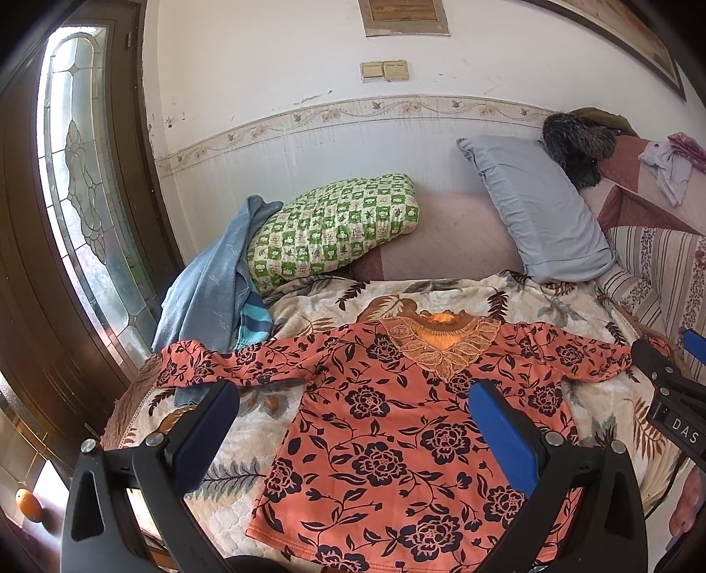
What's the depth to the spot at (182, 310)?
Estimated at 0.611 m.
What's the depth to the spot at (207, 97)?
Estimated at 0.783 m.
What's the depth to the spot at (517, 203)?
Estimated at 0.632 m.
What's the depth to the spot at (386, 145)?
Estimated at 0.877 m.
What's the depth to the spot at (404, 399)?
Estimated at 0.436 m.
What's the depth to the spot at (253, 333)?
Estimated at 0.628 m.
